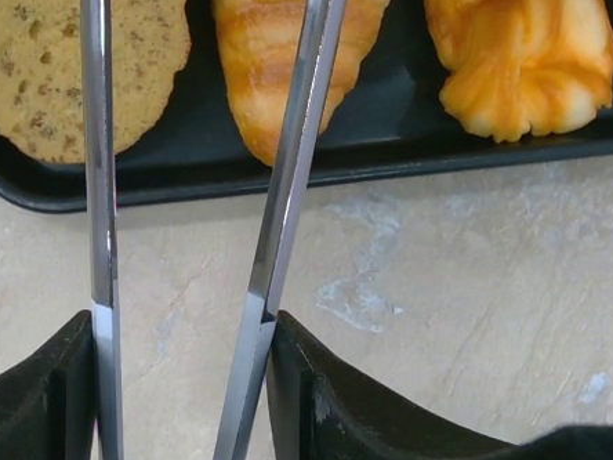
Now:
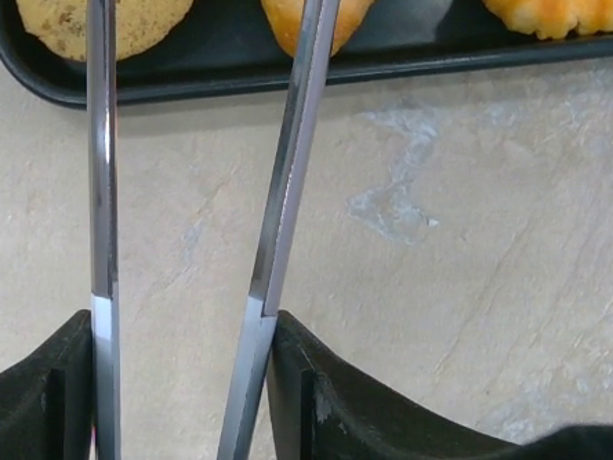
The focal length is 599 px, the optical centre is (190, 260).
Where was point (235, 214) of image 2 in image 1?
[207, 306]
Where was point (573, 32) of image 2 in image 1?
[527, 135]
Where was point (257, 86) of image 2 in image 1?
[227, 191]
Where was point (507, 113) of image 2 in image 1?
[466, 205]
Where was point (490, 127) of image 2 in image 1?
[451, 219]
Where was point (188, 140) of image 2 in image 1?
[159, 234]
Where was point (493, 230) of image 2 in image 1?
[455, 316]
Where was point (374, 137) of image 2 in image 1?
[341, 229]
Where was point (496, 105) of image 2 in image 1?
[456, 197]
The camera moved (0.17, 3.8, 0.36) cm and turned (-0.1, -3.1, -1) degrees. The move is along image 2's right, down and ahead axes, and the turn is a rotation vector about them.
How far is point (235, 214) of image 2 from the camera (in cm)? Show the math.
Same point in image 1: (207, 306)
Lens distortion: small
With the camera's turn undone = (207, 306) rotated by (0.1, 3.1, 1) degrees = (239, 306)
Shift in y = 306 − 214 = 92 px
Pixels from centre = 306 − 260 = 46 px
Depth = (focal length × move down − pixels from centre × move ahead) / shift = (599 × 3.8 − 46 × 0.36) / 92 = (2276.2 − 16.56) / 92 = 2259.64 / 92 = 24.6 cm
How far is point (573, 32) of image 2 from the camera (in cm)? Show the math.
Same point in image 1: (527, 135)
Lens distortion: too large to triangulate
Depth ≈ 22.2 cm
